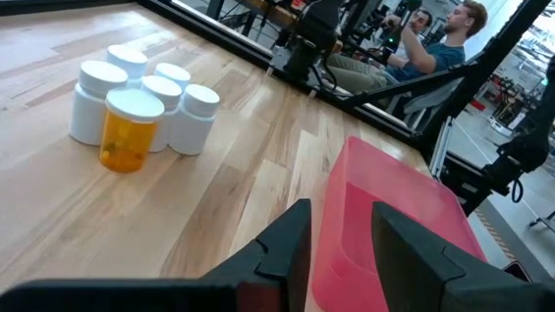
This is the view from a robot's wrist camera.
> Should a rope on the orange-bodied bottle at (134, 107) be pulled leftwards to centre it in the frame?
no
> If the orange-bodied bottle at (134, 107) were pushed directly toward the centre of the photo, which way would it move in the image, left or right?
right
